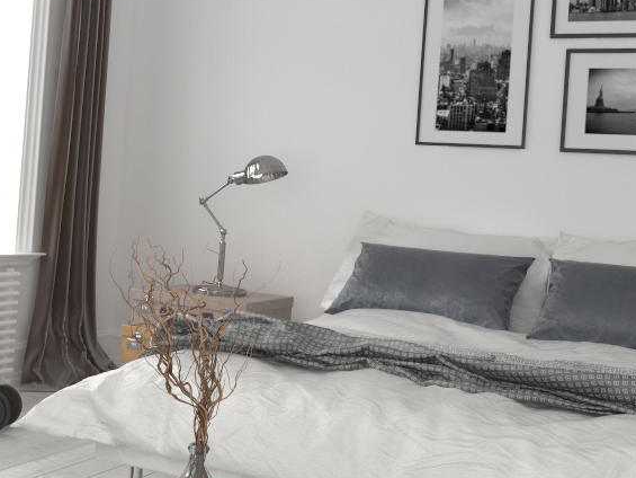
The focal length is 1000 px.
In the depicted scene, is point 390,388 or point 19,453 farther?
point 19,453

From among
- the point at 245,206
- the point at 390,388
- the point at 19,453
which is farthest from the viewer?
the point at 245,206

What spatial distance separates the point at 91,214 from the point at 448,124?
6.55 ft

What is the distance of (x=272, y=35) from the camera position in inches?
212

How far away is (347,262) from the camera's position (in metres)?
4.85

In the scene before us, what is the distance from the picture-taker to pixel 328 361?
3.23m

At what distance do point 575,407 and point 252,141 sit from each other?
2.95 meters

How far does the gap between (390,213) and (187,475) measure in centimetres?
343

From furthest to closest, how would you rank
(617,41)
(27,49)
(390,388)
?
1. (27,49)
2. (617,41)
3. (390,388)

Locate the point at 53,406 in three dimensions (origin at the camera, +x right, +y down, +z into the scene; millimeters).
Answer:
(-806, 508, 3032)

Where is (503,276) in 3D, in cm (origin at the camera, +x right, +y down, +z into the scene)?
(79, 16, 435)

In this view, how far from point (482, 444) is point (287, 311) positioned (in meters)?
2.57

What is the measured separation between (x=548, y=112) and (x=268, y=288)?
1.73 meters

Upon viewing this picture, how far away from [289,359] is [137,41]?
3.07 metres

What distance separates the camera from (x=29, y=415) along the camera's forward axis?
3009mm

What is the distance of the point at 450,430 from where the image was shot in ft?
8.67

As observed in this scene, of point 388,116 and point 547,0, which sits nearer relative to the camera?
point 547,0

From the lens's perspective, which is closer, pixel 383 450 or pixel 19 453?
pixel 383 450

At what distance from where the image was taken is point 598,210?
185 inches

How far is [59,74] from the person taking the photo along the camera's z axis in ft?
16.7

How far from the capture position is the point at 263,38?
541cm

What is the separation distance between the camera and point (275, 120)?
5.38 m

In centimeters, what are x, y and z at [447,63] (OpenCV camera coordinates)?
(64, -87, 498)
